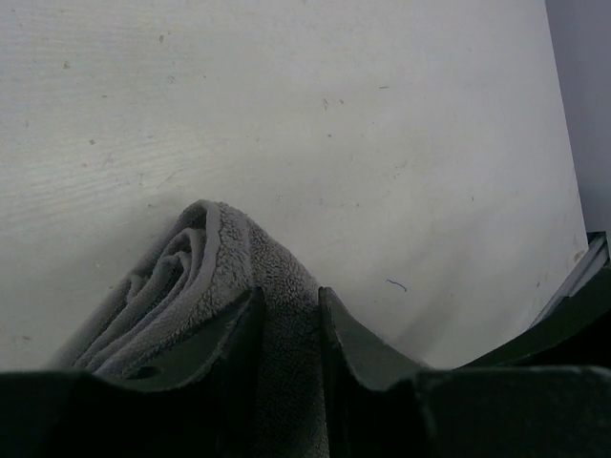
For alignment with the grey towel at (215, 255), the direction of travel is left.
